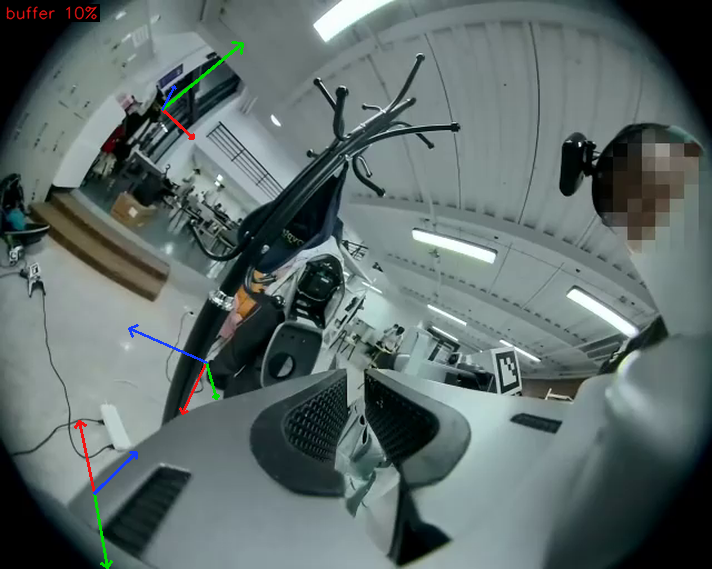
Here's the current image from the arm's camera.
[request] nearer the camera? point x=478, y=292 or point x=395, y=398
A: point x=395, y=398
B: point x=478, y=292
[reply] A
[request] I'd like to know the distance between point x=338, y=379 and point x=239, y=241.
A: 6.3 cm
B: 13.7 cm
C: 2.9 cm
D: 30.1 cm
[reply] D
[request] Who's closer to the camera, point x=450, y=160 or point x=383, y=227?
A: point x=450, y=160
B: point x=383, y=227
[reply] A
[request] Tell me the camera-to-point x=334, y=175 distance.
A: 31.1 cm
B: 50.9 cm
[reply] A
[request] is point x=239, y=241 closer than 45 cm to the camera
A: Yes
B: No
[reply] A
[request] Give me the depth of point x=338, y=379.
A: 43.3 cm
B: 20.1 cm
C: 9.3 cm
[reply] C
